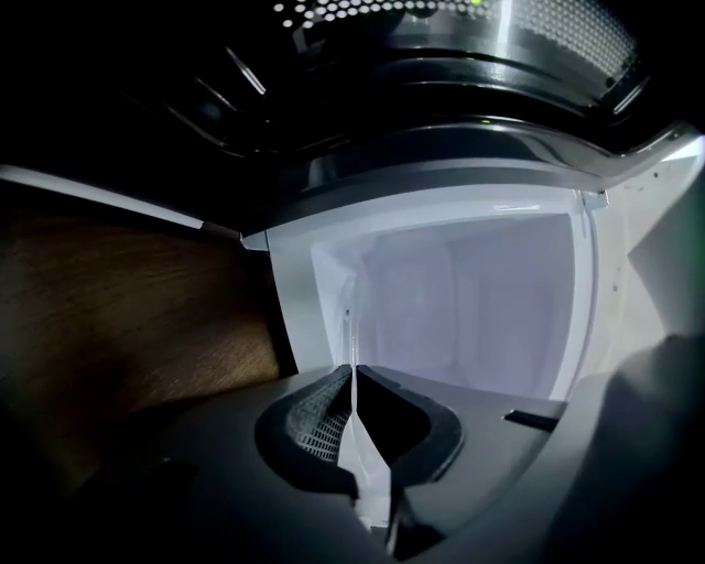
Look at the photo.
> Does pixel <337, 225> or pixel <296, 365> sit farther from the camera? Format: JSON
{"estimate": "pixel <296, 365>"}
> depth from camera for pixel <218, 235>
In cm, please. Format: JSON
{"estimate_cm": 7.9}
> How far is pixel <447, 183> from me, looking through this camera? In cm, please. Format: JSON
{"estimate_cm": 6.8}
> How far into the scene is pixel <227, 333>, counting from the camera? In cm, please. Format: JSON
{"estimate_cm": 8.1}
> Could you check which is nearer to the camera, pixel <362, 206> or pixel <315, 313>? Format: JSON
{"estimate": "pixel <362, 206>"}
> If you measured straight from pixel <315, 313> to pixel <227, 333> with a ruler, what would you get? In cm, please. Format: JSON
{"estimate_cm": 5.4}
